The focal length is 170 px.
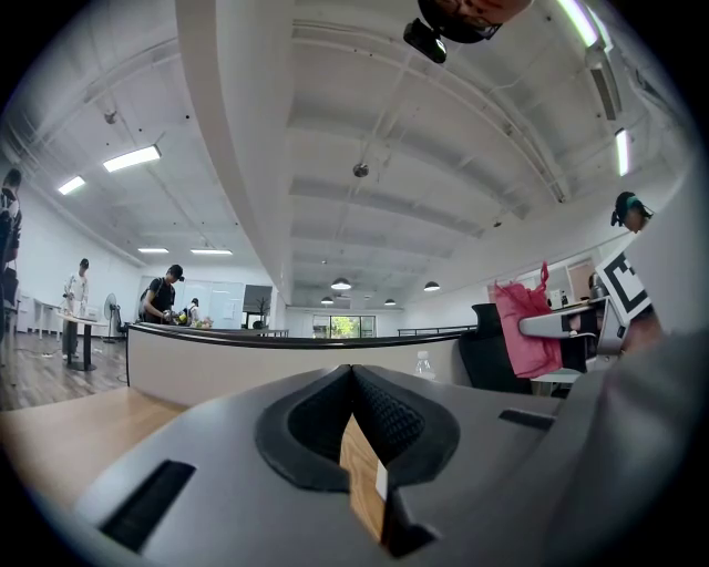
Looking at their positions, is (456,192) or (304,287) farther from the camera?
(304,287)

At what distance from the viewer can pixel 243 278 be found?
4.595m

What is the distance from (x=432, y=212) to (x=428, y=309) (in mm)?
3427

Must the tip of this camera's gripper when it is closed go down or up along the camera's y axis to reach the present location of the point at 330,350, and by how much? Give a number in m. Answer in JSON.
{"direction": "down", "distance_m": 0.177}

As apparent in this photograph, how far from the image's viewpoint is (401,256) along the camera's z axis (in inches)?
204.63

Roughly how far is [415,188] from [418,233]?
5.071ft

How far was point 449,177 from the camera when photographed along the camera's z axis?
2.529 meters

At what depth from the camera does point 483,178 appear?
7.929ft

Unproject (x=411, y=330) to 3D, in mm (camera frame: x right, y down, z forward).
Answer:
(2144, 1625, 5558)

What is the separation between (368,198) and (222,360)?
11.896ft

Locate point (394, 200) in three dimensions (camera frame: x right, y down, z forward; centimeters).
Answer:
(98.4, -184.3, 340.5)

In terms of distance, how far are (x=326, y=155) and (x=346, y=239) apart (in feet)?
7.600

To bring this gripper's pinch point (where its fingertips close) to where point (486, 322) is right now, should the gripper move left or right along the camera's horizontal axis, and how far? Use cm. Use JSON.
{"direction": "right", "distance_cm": 65.6}

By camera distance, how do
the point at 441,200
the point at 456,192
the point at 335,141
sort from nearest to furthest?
the point at 335,141 < the point at 456,192 < the point at 441,200

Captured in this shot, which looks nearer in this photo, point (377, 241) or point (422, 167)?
point (422, 167)

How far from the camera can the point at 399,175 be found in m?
2.650

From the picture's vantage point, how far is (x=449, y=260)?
5302mm

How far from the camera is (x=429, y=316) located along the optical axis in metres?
5.534

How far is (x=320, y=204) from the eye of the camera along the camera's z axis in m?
3.311

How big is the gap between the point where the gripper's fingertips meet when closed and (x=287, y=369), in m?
0.509

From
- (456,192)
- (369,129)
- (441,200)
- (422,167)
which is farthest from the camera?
(441,200)

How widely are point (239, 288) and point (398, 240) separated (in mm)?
4861

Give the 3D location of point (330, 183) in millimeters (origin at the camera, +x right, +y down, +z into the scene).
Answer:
(-372, -1928, 2894)

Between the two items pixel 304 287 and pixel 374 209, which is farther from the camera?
pixel 304 287

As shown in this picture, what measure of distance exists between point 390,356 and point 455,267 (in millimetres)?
5642

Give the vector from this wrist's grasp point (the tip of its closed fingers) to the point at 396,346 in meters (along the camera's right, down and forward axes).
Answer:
(0.169, 0.186, 0.504)

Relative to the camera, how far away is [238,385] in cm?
44.6
